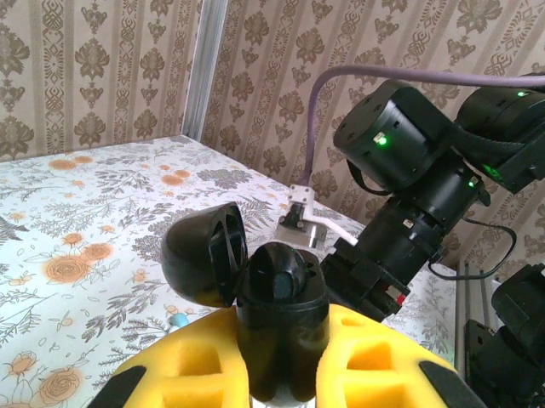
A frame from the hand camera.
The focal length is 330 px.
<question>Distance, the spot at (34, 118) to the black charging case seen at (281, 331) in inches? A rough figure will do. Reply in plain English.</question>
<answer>The actual distance between the spot at (34, 118) and the black charging case seen at (281, 331) is close to 27 inches.</answer>
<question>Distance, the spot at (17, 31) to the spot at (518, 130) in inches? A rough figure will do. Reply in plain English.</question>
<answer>The actual distance between the spot at (17, 31) and the spot at (518, 130) is close to 26 inches.</answer>
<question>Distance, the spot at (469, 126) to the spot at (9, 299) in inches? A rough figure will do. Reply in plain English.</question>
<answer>The actual distance between the spot at (469, 126) and the spot at (9, 299) is close to 18 inches.</answer>
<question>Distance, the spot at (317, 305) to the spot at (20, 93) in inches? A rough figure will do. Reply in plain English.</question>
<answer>The actual distance between the spot at (317, 305) and the spot at (20, 93) is close to 26 inches.</answer>
